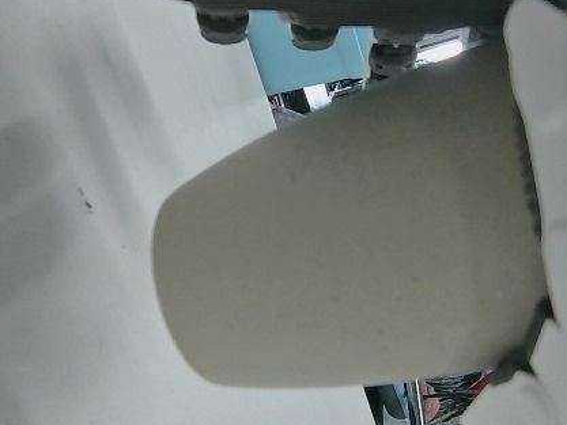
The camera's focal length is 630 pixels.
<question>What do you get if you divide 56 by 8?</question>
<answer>Dividing 56 by 8 gives 7.</answer>
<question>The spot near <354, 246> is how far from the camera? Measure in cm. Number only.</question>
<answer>11.1</answer>
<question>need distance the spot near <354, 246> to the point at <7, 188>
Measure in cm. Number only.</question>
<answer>13.5</answer>
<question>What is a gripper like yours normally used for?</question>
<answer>It is normally used for grasping and holding objects.</answer>
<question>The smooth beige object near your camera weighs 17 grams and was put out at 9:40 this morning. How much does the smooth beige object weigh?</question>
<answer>17 grams</answer>
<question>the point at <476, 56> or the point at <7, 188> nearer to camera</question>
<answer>point at <476, 56></answer>
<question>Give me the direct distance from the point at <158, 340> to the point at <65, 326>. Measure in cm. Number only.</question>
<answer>6.0</answer>
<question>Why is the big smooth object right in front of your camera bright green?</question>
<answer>It isn't bright green; it is a dull greyish beige.</answer>
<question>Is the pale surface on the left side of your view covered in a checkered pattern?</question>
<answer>No, that surface is plain.</answer>
